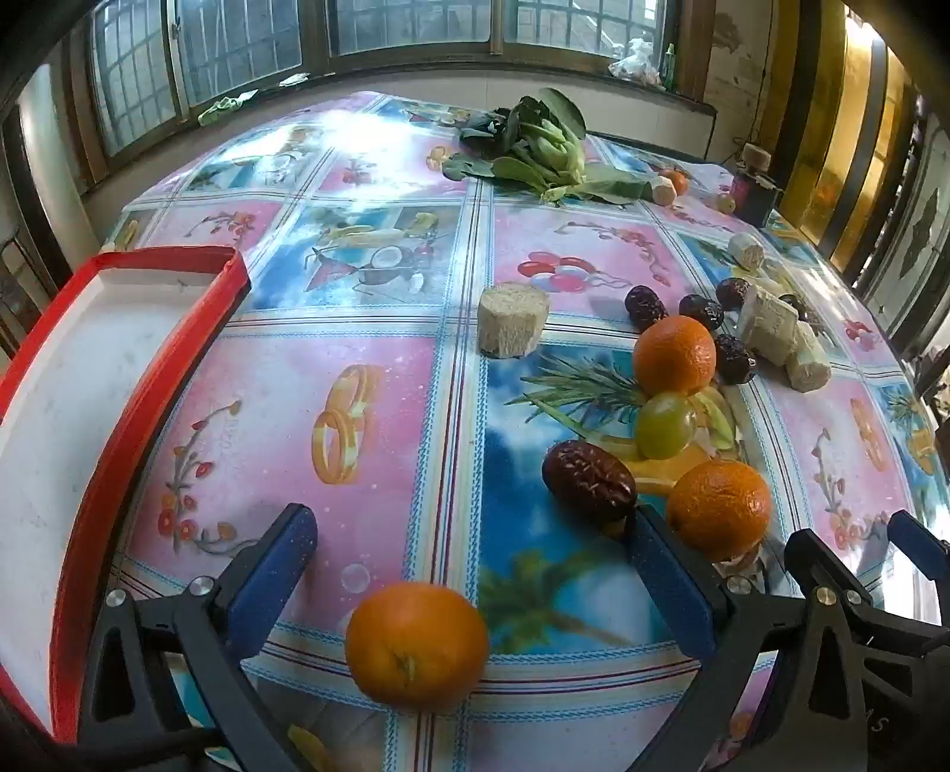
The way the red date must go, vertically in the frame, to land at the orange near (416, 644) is down.
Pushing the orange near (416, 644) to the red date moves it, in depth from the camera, farther
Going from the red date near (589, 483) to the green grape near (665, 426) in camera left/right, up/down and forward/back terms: 2.9 cm to the right, 1.5 cm up and 0.9 cm forward.
